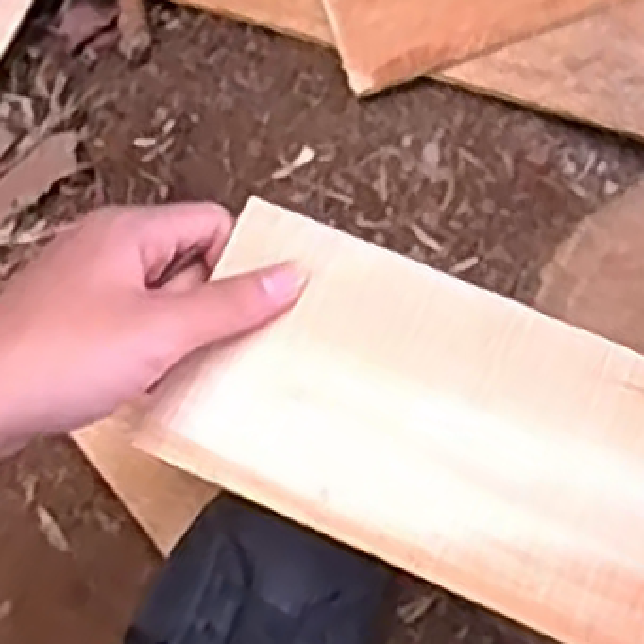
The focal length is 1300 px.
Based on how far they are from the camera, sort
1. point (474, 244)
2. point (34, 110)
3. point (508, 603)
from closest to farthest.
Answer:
point (508, 603) < point (474, 244) < point (34, 110)

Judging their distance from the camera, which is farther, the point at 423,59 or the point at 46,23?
the point at 46,23

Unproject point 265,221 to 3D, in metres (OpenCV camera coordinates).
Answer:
(-0.022, -0.040, 0.511)

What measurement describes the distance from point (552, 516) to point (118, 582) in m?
0.269

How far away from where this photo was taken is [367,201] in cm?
68.9

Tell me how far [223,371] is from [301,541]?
12.5 cm

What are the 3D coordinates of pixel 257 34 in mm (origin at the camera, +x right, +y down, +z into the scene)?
(-38, -168, 751)

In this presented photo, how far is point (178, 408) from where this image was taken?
0.500 metres

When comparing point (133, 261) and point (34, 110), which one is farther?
point (34, 110)

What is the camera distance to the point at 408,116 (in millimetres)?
697

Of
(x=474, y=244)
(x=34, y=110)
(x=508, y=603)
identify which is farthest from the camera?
(x=34, y=110)

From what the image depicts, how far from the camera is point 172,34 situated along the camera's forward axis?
77.7cm

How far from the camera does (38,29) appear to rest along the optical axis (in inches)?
33.20

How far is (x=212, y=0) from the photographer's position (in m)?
0.764

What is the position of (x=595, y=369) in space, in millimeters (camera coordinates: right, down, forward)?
(102, 17, 481)

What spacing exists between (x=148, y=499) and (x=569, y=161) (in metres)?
0.275

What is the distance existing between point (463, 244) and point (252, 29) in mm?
191

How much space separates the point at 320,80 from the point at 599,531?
0.343 meters

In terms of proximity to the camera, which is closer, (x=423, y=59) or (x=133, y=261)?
(x=133, y=261)

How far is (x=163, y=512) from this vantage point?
659 millimetres

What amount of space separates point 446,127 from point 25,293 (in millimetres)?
300

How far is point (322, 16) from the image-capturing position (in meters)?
0.725

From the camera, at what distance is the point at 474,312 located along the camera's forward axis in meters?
0.494
